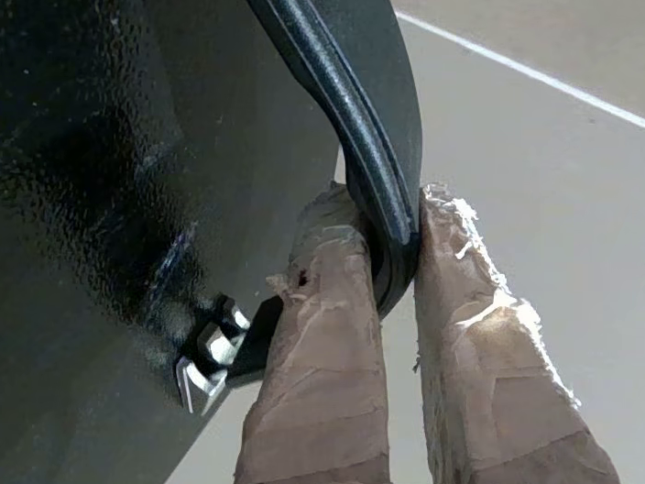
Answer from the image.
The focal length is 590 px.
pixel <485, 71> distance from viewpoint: 47.6 centimeters
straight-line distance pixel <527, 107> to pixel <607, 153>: 8.3 centimeters
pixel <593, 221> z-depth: 48.9 centimeters
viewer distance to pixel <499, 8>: 41.6 centimeters
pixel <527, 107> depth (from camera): 48.7 centimeters
